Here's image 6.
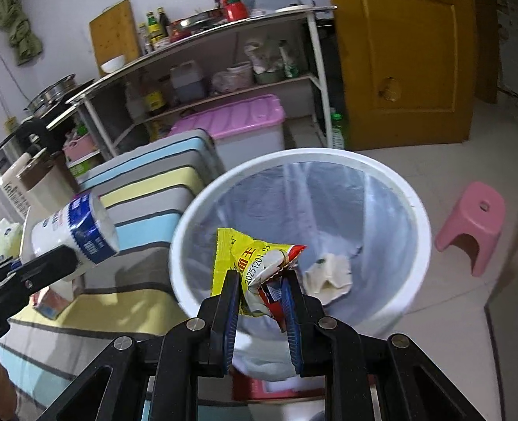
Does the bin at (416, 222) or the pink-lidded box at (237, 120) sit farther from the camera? the pink-lidded box
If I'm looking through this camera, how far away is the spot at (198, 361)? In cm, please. 6.2 cm
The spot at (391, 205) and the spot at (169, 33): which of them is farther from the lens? the spot at (169, 33)
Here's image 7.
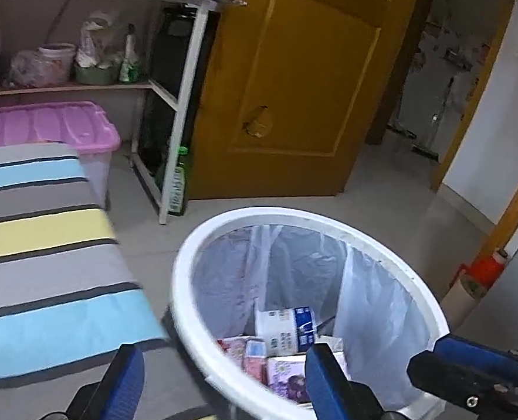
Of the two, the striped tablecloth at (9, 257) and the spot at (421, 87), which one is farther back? the spot at (421, 87)
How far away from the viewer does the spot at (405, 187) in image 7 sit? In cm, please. 226.0 cm
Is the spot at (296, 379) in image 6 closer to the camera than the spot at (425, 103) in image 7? yes
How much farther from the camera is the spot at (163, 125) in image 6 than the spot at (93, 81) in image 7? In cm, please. 25.2 cm
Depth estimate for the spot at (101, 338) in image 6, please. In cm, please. 16.5 cm
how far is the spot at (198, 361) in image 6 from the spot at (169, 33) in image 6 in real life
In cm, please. 138.5 cm
